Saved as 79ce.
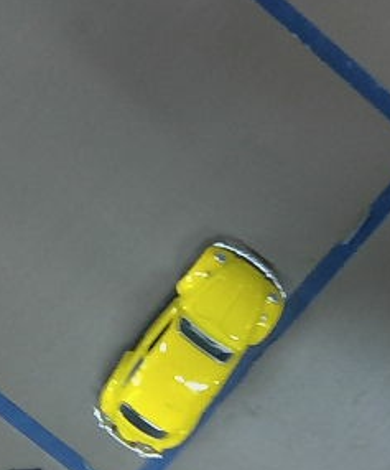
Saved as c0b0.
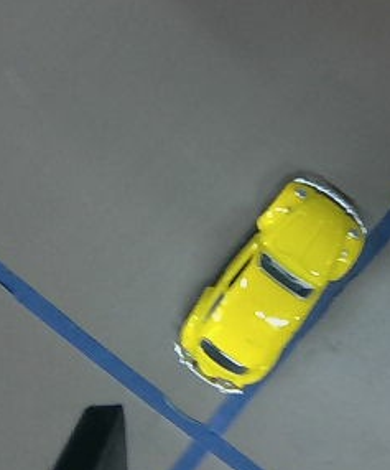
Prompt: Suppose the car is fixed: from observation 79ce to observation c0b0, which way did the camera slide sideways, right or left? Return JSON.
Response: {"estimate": "left"}

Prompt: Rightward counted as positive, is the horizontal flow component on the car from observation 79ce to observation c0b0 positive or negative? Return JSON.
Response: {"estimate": "positive"}

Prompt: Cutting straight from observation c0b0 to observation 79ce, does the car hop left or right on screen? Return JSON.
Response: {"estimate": "left"}

